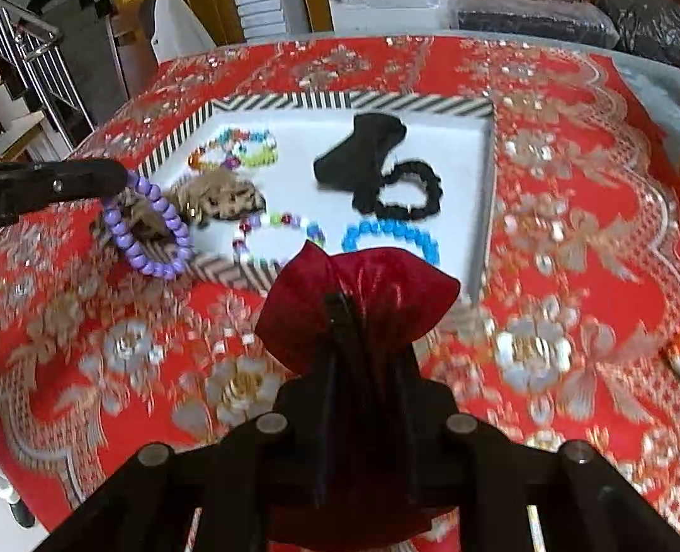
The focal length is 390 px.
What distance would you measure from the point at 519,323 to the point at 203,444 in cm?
20.1

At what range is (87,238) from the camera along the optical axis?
0.352m

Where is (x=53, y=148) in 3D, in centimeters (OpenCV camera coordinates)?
(-205.8, -85.8, 207.8)

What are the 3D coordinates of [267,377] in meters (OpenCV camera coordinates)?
(-0.043, 0.061, 0.224)

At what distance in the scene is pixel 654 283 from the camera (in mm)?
205

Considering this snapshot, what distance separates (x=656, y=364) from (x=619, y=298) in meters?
0.053

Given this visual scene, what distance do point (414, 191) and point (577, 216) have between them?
0.440ft

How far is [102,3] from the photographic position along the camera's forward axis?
8.039ft

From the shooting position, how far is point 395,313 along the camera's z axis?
0.371ft

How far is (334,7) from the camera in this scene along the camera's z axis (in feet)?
2.186

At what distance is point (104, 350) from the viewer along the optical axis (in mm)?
254

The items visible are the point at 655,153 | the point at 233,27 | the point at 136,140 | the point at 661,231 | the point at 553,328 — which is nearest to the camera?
the point at 553,328

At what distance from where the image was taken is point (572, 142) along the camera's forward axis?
313 mm

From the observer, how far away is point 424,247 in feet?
0.842

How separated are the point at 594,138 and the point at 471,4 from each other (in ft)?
1.566

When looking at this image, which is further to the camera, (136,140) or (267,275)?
(136,140)

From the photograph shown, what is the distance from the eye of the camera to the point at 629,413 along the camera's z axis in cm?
16.1

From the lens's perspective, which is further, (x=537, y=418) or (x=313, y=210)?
(x=313, y=210)

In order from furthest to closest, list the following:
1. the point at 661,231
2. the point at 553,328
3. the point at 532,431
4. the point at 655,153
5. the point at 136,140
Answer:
1. the point at 136,140
2. the point at 655,153
3. the point at 661,231
4. the point at 553,328
5. the point at 532,431

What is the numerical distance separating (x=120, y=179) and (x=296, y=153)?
222mm

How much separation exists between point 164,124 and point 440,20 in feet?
1.789

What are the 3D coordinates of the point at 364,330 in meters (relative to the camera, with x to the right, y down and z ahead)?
(0.007, 0.016, 0.112)

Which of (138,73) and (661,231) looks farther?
(138,73)
